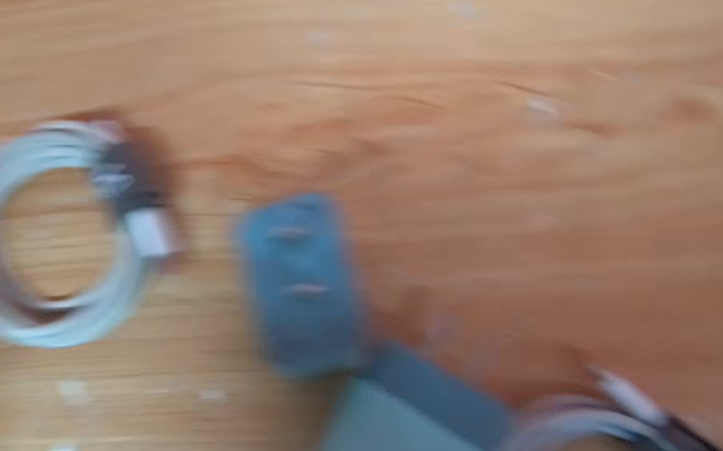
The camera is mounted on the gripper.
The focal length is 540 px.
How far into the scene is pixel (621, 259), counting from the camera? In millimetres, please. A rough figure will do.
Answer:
191 millimetres
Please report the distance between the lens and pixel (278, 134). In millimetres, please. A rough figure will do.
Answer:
194 millimetres
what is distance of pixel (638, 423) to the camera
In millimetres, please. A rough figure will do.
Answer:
165 millimetres
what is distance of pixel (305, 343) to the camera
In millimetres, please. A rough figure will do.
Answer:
129 millimetres
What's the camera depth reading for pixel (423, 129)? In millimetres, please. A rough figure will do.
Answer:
199 millimetres
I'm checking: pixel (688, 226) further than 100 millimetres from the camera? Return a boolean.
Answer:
true
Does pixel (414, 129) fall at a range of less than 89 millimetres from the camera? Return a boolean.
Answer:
false
